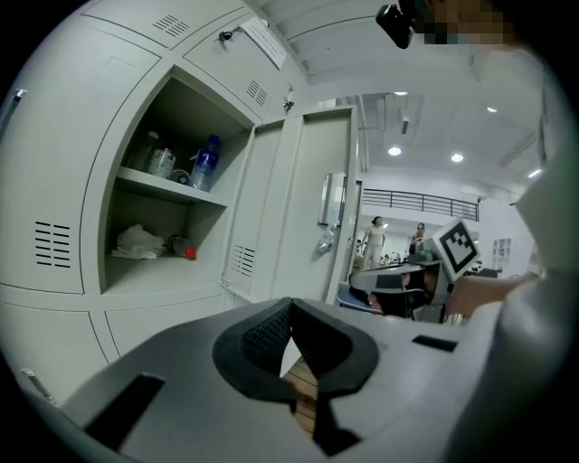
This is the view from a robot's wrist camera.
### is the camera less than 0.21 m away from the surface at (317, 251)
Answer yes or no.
No

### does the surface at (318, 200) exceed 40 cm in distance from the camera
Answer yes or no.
No

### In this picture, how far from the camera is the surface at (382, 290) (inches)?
6.4 in

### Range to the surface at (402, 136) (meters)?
3.261 m

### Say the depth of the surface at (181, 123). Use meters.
0.288 m

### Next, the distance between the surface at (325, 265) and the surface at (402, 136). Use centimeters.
577.4 cm

